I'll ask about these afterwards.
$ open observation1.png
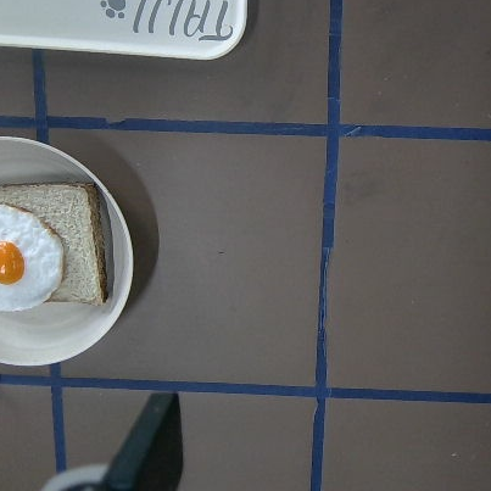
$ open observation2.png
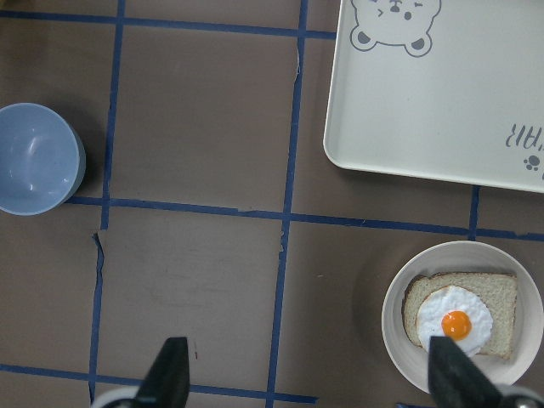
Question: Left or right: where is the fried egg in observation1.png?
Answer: left

